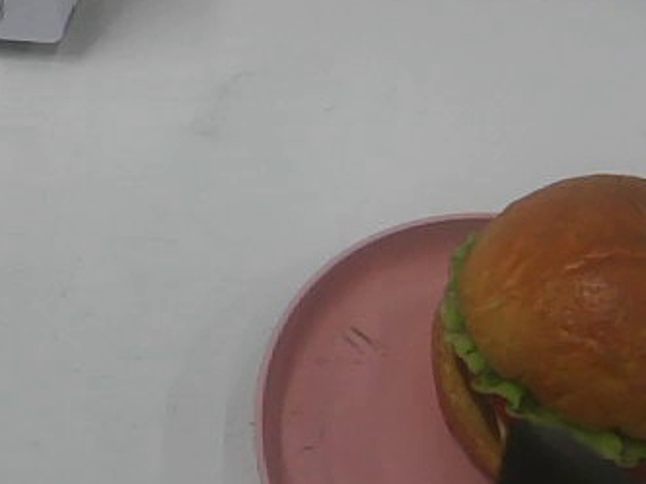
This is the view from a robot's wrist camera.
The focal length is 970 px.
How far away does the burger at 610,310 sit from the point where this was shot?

about 31.3 cm

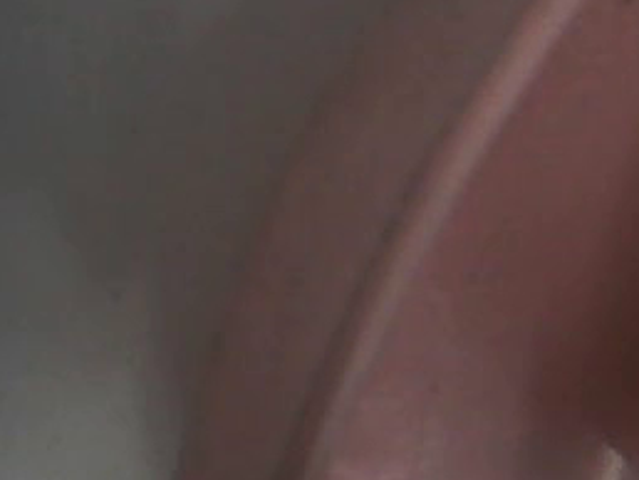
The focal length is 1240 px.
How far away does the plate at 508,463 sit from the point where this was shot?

about 14.0 cm

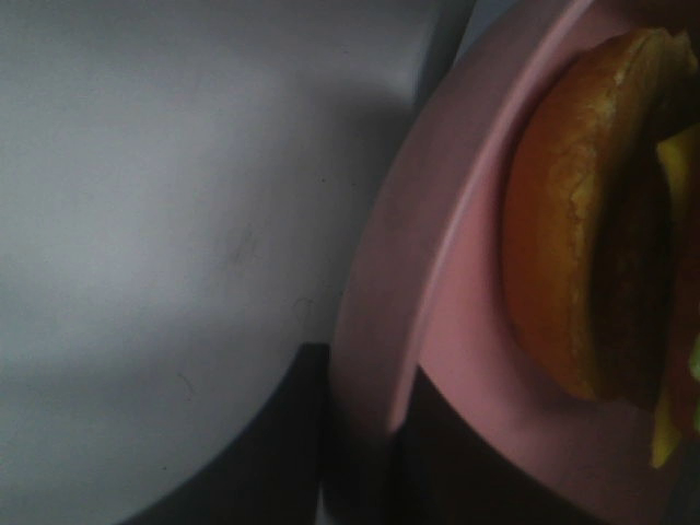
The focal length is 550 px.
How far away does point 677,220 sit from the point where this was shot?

about 12.8 cm

